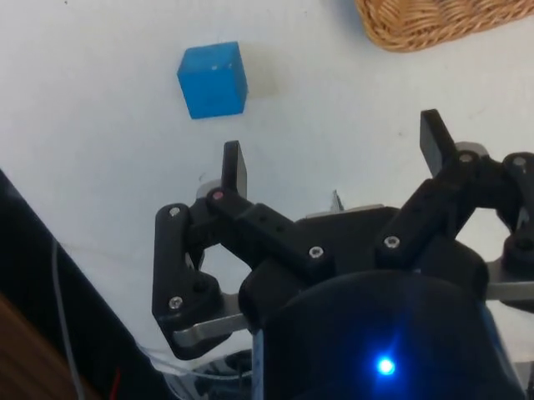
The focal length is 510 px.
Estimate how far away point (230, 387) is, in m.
0.879
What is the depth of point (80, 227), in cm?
66.4
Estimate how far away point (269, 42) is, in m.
0.471
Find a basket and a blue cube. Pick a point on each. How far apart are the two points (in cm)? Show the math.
Basket: at (401, 25), depth ≈ 40.1 cm
Blue cube: at (212, 78), depth ≈ 44.4 cm
Gap in the image plane ≈ 15.6 cm
Depth gap = 44.4 − 40.1 = 4.3 cm
Straight-line distance = √(gap in the image plane² + depth gap²) = √(15.6² + 4.3²) = 16.2 cm
